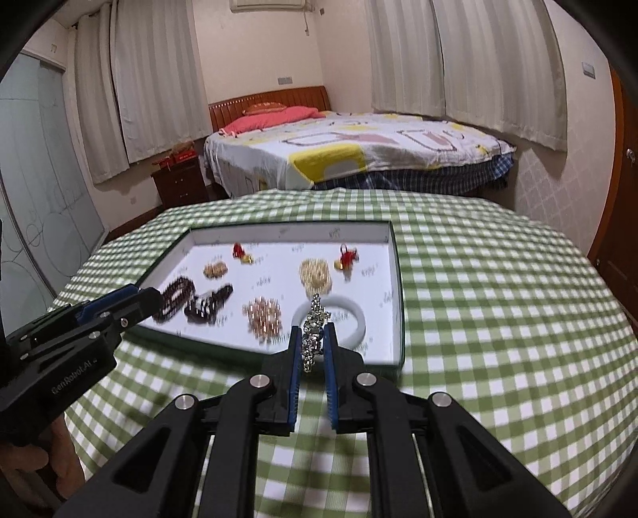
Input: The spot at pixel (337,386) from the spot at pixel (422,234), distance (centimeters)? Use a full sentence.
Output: The actual distance between the spot at pixel (337,386) and the spot at pixel (422,234) is close to 31.0 cm.
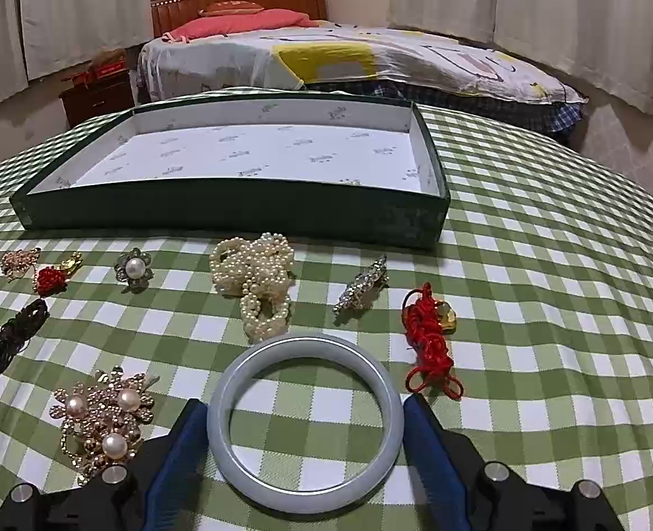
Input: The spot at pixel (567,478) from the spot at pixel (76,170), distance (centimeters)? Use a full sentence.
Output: The actual distance between the spot at pixel (567,478) and the spot at pixel (76,170) is close to 42.3 cm.
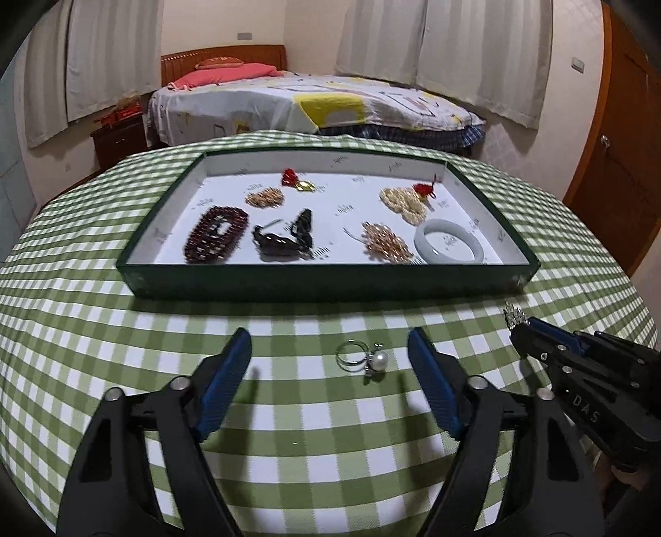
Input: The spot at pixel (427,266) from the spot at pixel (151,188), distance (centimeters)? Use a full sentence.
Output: The actual distance between the spot at pixel (427,266) and the spot at pixel (151,188) is close to 34.3 cm.
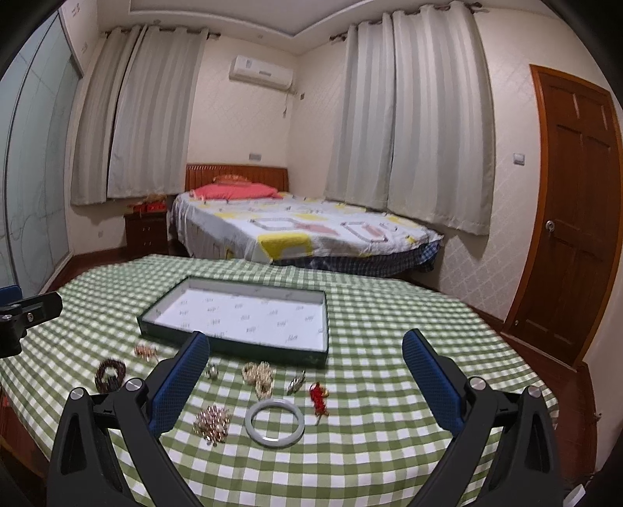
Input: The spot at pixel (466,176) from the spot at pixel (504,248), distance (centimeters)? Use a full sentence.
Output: The actual distance between the spot at pixel (466,176) and the spot at pixel (504,248) is close to 55.2 cm.
